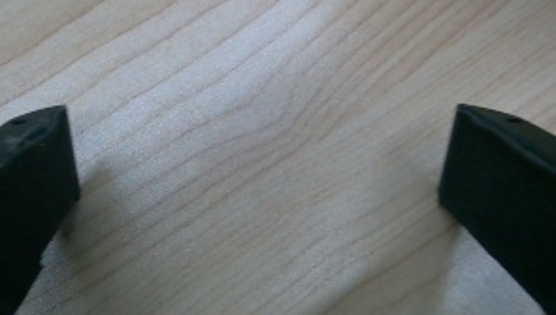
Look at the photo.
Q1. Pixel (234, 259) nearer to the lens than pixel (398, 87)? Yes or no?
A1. Yes.

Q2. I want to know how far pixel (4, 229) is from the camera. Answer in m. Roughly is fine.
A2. 0.06 m.

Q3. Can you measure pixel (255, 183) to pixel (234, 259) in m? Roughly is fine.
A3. 0.02 m.

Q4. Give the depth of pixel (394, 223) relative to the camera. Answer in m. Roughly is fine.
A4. 0.10 m.

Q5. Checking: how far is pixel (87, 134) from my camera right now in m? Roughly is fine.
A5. 0.10 m.

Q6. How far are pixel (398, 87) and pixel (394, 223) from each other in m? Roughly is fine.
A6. 0.04 m.

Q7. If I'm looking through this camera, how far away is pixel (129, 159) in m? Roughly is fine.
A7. 0.10 m.

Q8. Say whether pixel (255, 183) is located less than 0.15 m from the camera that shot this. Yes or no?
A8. Yes.

